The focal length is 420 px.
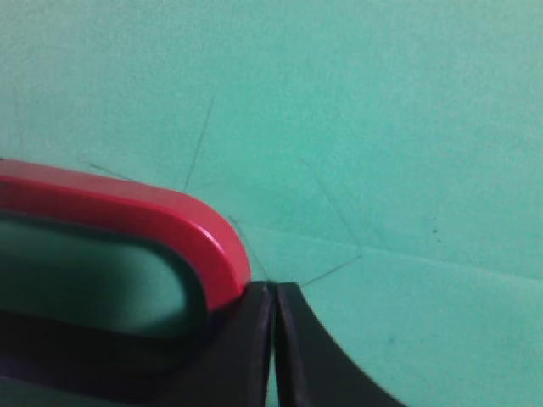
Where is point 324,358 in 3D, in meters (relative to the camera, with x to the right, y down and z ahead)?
(0.009, 0.030, 0.075)

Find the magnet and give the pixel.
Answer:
[170, 220]

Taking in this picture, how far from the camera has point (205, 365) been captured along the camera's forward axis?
76 mm

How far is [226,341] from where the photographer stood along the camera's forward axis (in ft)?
0.28

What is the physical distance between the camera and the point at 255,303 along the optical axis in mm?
99

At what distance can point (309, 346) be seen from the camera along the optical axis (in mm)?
79

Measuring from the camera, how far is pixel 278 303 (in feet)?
0.33

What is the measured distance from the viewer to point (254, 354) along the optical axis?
7.8 centimetres

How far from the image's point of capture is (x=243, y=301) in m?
0.10

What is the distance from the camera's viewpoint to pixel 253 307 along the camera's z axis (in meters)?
0.10

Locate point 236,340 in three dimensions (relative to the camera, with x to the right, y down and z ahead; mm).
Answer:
(-7, 30, 84)
